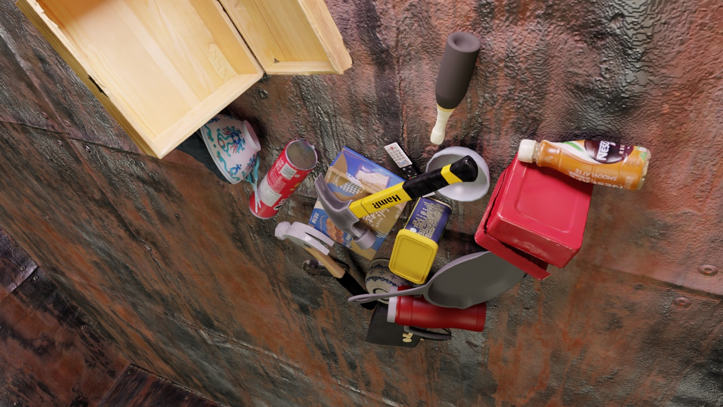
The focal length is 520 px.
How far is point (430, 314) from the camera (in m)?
1.06
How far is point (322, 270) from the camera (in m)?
1.24
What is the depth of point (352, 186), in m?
0.98
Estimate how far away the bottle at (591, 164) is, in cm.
72.4
